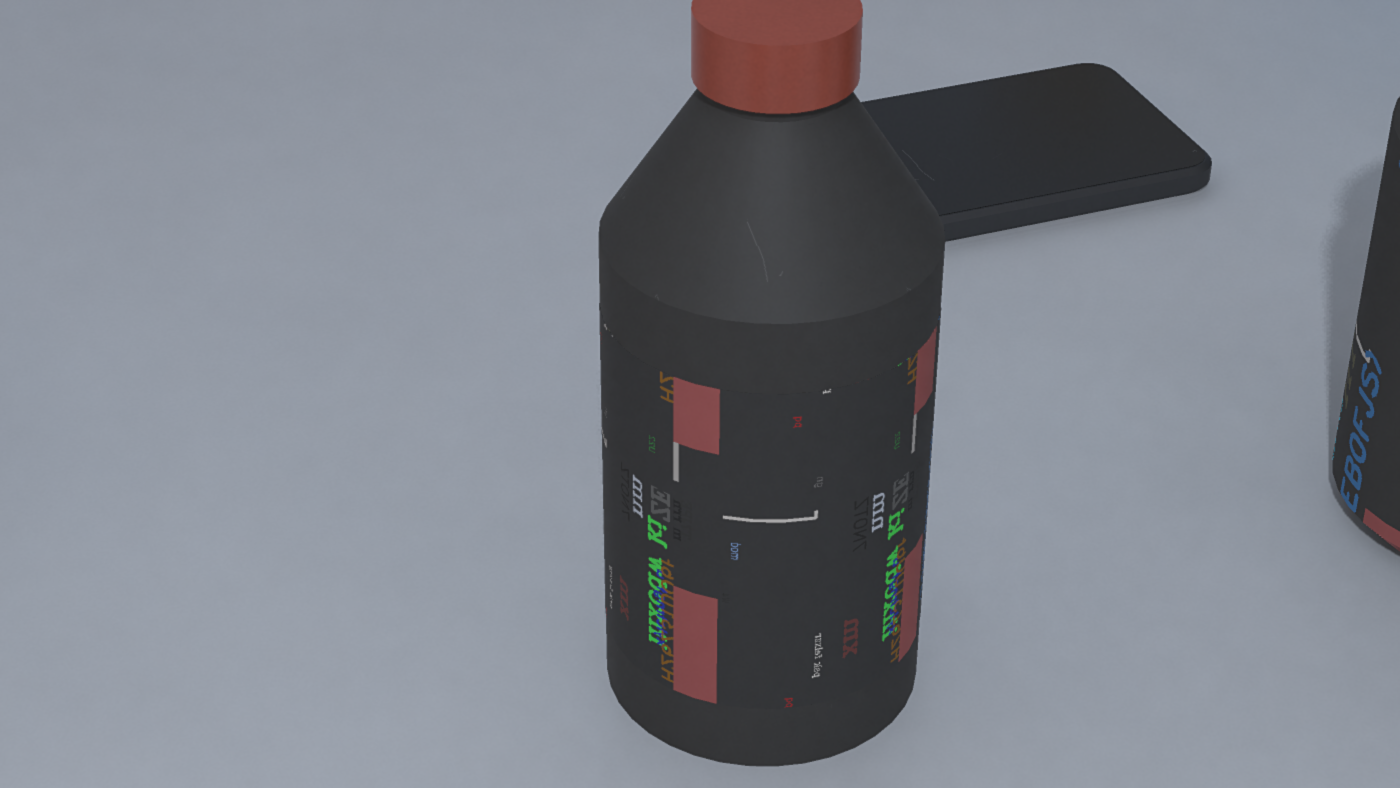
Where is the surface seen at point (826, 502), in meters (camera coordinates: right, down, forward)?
(0.023, 0.020, 0.473)

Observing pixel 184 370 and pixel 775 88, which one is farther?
pixel 184 370

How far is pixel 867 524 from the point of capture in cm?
48.1

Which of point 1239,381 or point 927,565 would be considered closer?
point 927,565

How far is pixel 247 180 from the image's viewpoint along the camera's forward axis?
699mm

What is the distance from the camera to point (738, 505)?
472mm

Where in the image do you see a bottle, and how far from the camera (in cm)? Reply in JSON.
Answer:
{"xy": [768, 400], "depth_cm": 45.8}

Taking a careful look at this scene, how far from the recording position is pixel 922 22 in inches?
30.75

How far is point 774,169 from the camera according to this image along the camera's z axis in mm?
448

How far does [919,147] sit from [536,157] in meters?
0.105

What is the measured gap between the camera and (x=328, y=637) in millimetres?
539

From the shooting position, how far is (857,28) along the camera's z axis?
0.446 m

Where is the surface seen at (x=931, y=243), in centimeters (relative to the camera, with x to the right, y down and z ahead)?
(4.2, -2.7, 46.6)

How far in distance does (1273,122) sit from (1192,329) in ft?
0.379

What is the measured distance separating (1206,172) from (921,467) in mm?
237

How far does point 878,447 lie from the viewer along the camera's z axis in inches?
18.58

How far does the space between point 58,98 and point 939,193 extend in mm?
255

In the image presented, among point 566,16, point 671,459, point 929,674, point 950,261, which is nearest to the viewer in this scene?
point 671,459
